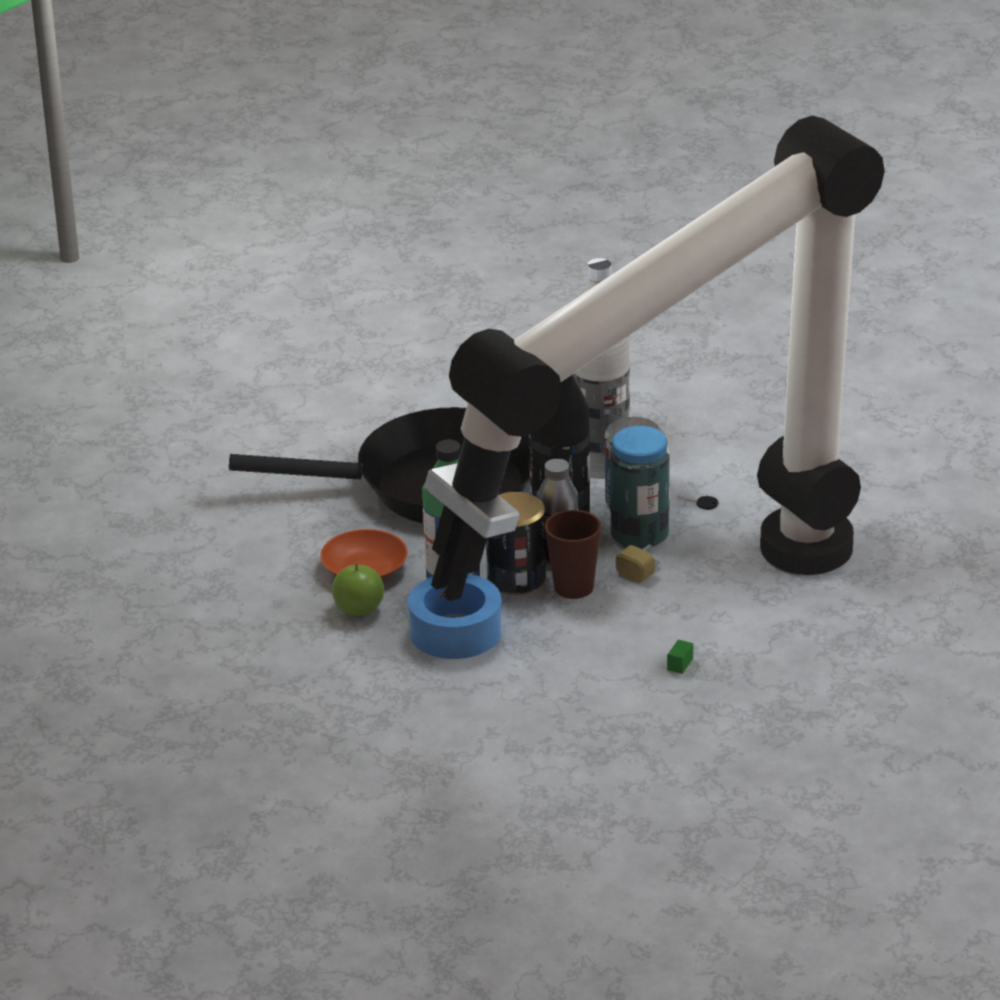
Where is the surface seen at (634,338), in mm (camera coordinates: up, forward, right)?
(227, 4537, 189)

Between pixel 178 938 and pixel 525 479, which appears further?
pixel 525 479

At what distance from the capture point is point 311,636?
13.000 feet

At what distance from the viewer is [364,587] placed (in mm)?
3960

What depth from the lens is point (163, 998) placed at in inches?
134.84

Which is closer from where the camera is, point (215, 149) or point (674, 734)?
point (674, 734)

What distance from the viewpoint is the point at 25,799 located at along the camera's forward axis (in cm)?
371.0

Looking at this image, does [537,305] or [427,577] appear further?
[537,305]

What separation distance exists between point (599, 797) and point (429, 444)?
77.3 cm

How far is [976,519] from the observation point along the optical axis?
414.0 centimetres

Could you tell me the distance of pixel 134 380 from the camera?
4.475 metres

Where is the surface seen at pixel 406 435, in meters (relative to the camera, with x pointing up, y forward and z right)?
(0.086, 4.296, -0.124)

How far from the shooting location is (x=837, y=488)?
399.6cm

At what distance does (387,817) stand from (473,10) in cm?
213.9

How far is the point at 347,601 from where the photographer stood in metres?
3.963

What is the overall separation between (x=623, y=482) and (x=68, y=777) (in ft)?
2.622

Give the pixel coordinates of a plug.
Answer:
[636, 563]

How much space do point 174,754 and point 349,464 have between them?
0.576 metres
